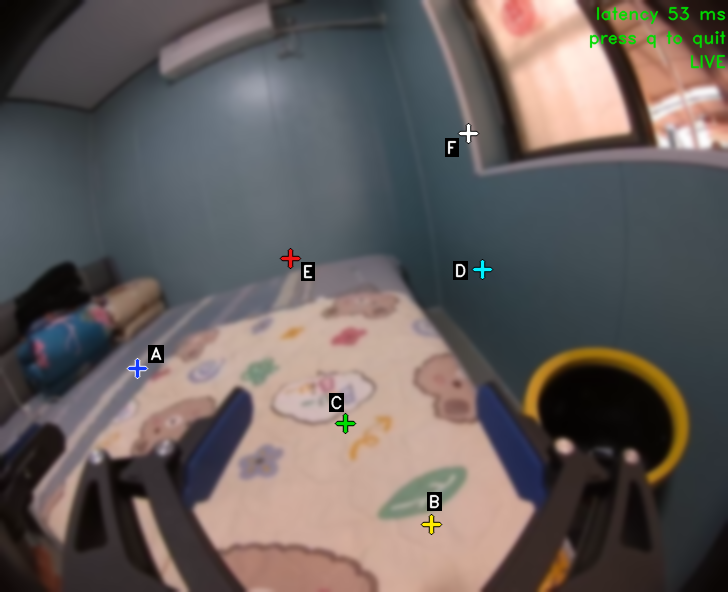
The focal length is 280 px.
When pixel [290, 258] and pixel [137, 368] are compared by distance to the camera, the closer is pixel [137, 368].
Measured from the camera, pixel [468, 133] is 870 millimetres away.
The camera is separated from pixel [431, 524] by 214 millimetres.
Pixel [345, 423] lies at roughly 411 millimetres from the camera.
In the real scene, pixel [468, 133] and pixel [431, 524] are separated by 1158 millimetres, point to point.
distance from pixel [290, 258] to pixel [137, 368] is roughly 1206 millimetres
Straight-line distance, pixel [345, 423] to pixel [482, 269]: 965 millimetres.
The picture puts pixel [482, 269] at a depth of 1129 millimetres.
